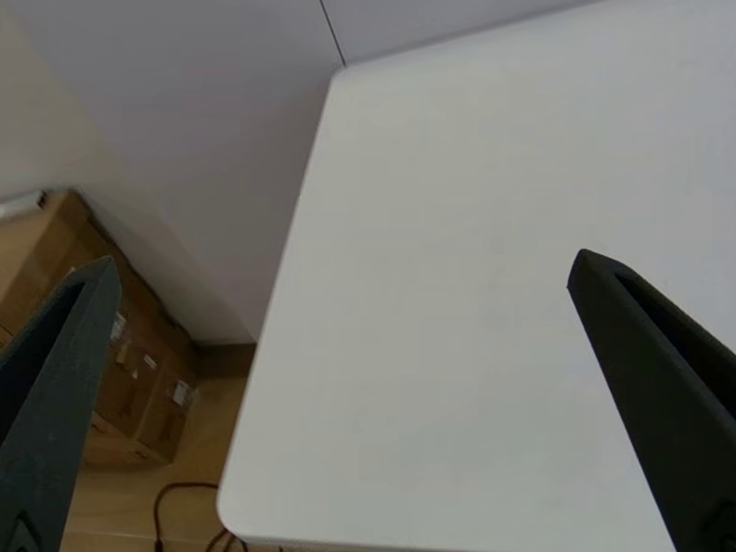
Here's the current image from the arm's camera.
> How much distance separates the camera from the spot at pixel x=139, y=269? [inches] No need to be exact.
Somewhere near 51 inches.
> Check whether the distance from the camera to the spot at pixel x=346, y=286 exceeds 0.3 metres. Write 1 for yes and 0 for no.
1
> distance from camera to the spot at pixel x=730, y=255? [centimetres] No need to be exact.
It's about 44 centimetres away.
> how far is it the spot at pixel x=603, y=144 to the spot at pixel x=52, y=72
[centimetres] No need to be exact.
~82 centimetres
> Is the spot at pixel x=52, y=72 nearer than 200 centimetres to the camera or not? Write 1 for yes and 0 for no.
1
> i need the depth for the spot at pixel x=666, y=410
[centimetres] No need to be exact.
Its depth is about 9 centimetres.
